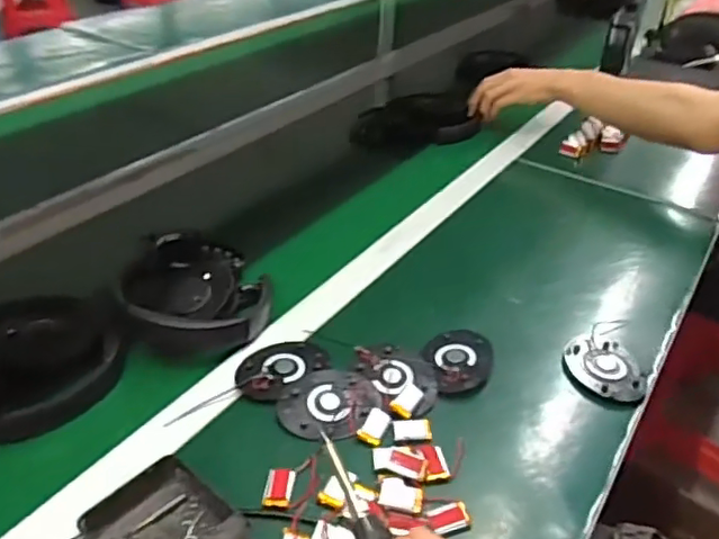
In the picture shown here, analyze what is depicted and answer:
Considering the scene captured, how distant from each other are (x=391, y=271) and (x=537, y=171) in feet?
1.189

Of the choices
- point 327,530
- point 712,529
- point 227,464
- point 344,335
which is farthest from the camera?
point 712,529

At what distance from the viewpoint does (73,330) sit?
60.9 cm

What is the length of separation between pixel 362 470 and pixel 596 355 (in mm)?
269

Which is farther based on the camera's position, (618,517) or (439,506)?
(618,517)

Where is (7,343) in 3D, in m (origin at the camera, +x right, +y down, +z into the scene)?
(-0.312, 0.066, 0.586)

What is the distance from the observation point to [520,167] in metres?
0.968

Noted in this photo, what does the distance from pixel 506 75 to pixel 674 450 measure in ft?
2.932

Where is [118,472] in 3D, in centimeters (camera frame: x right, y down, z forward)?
(-18.4, 15.5, 50.1)

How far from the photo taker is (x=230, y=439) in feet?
1.688

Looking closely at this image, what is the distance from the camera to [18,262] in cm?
141.4

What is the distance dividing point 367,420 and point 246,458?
0.102m

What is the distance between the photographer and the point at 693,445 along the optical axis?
137.1 cm

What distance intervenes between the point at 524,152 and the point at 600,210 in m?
0.147

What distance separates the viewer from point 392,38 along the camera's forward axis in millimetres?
1968

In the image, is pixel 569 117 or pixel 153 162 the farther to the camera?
pixel 569 117

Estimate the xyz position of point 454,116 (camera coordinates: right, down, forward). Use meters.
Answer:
(0.159, -0.256, 1.103)

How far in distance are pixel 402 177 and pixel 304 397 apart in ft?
1.439

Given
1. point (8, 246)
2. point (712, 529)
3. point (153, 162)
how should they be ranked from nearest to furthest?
point (8, 246) → point (153, 162) → point (712, 529)

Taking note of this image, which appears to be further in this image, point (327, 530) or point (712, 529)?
point (712, 529)

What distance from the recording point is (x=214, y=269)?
0.638 m

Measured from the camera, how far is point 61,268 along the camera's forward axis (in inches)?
57.34

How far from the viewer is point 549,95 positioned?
1049 mm
